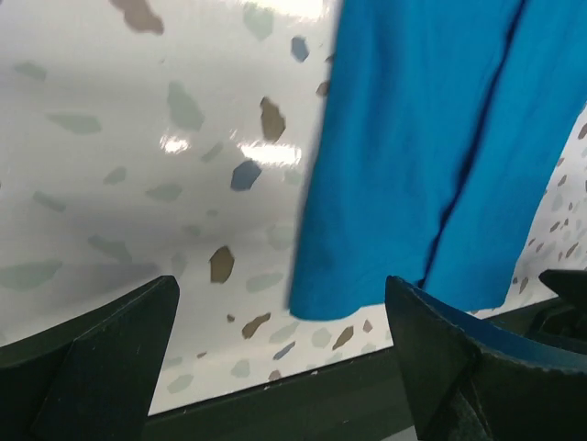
**Question:** I'm trying to tell which is farther from the camera, the surface at column 351, row 231 or the surface at column 404, row 416. Reply in plain English.
**Answer:** My answer is the surface at column 404, row 416.

**Question:** Tell which is farther away: the surface at column 56, row 353 or the surface at column 426, row 101. Reply in plain English.
**Answer:** The surface at column 426, row 101, I'd say.

**Question:** How far would I have to move to get from the surface at column 485, row 316 to the surface at column 404, row 416 in a straight line in cm? Reply in plain English.
**Answer:** I'd say 12.1cm.

**Question:** Between the surface at column 457, row 200 and the surface at column 485, row 316, what's closest to the camera? Reply in plain English.
**Answer:** Closer: the surface at column 457, row 200

**Question:** How far from the camera would you say the surface at column 404, row 355 is in cm? Reply in plain English.
**Answer:** The surface at column 404, row 355 sits about 12.2cm away.

**Question:** Using depth, how far is the surface at column 56, row 353 from the surface at column 351, row 231 in cm? Reply in plain English.
**Answer:** I'd say 15.0cm.

**Question:** Estimate how far the surface at column 404, row 355 lies from the surface at column 426, row 101 in the physical scene. In cm, please. Reply in plain English.
**Answer:** The distance is about 13.1cm.

